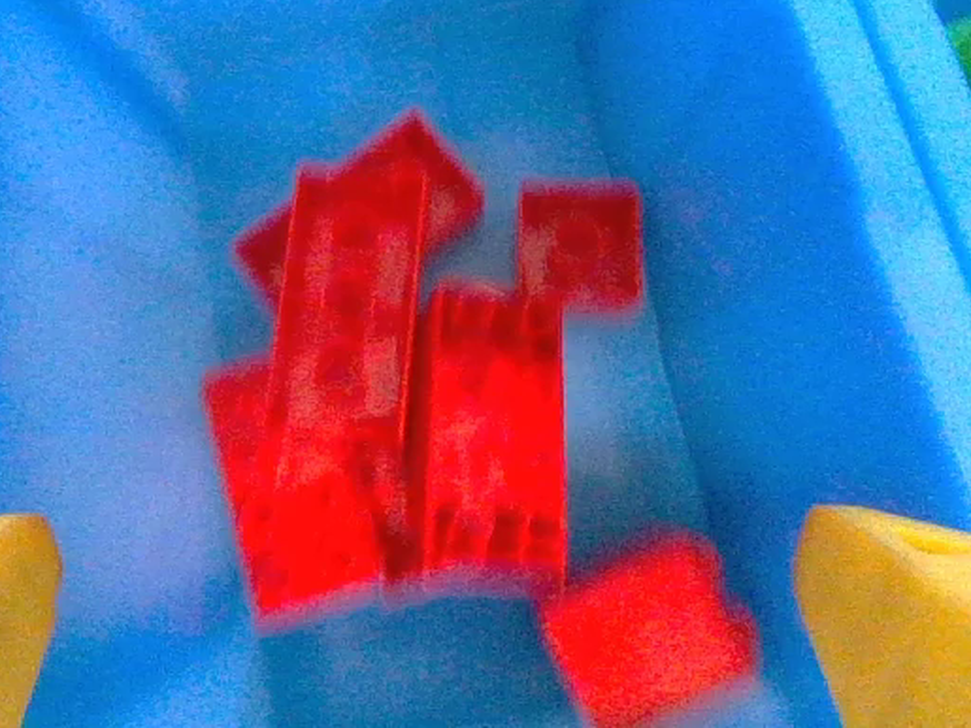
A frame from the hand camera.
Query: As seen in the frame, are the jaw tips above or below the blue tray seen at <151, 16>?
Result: below
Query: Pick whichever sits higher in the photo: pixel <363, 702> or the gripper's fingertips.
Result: the gripper's fingertips
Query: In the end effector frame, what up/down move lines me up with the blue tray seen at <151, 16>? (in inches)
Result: up: 1.9 in
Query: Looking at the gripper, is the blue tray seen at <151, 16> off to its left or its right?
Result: left
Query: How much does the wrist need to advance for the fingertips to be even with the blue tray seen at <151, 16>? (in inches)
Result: approximately 5.5 in
